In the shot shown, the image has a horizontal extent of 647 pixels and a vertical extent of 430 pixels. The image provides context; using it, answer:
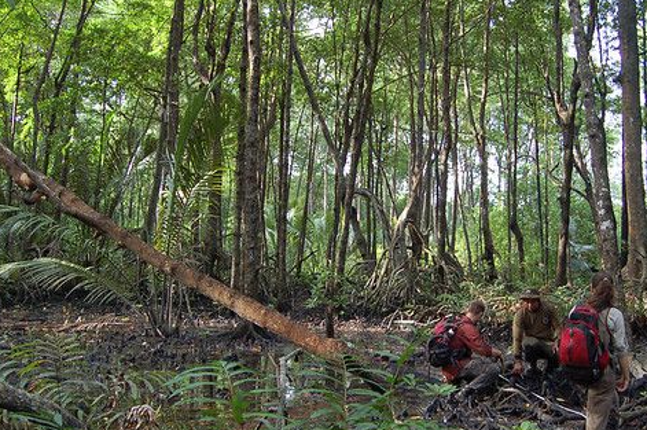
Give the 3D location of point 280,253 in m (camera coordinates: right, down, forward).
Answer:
(-0.78, 0.72, 13.08)

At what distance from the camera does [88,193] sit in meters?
17.3

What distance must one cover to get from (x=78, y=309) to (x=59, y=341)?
7994 mm

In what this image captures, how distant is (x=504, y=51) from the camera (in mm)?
19078

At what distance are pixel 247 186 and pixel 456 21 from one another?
10695 millimetres

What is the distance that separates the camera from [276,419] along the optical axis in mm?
3436

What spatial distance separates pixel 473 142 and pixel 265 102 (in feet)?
44.9

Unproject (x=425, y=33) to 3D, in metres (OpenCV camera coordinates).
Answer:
(2.16, -3.84, 14.12)

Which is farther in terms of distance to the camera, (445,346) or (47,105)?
(47,105)

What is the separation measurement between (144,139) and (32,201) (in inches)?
427

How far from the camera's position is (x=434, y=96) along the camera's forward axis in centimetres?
1567

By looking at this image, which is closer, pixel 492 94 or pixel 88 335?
pixel 88 335

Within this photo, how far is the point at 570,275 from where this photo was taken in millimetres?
16806

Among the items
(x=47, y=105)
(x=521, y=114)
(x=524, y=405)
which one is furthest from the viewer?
(x=521, y=114)

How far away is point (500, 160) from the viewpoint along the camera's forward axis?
121 feet

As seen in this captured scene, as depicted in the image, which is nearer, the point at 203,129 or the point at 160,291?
the point at 203,129

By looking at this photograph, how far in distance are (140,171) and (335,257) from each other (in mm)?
7184

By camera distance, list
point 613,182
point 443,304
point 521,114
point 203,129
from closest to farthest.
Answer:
point 203,129 < point 443,304 < point 521,114 < point 613,182

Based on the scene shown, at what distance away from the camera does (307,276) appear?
1777cm

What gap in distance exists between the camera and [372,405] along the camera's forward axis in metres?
3.32

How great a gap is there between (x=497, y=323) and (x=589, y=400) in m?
5.50

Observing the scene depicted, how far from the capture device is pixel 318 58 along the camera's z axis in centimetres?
1954

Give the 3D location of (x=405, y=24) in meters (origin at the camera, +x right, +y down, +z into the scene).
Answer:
(2.27, -5.23, 18.33)
